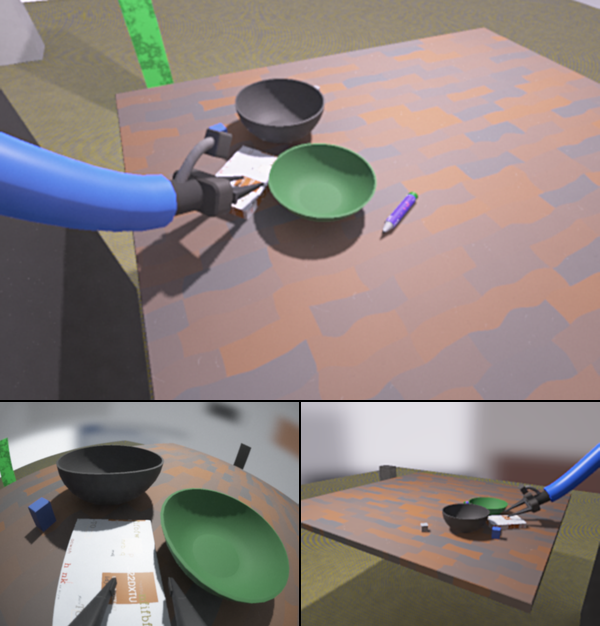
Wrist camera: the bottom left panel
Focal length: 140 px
the bowl at (224,545) along-axis offset from fingertips:
83 millimeters.
the bowl at (224,545) offset from gripper (L/R):
Right: 113 millimeters.
